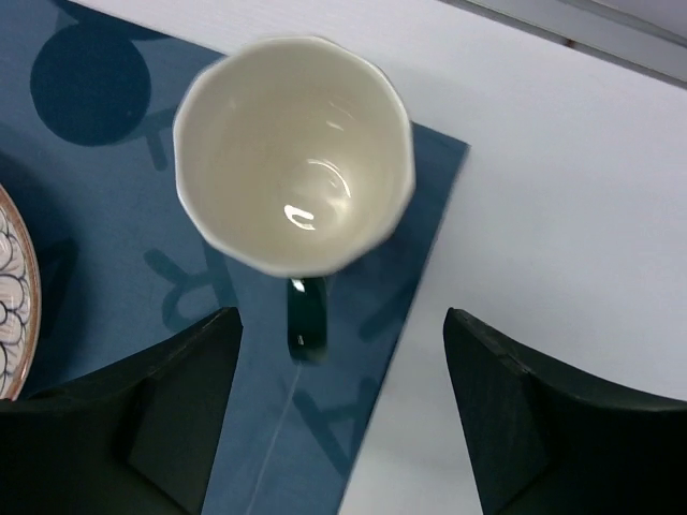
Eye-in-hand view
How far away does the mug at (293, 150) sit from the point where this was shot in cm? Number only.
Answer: 16.4
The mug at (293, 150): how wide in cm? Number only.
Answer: 8.0
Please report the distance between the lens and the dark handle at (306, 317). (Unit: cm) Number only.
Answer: 15.5
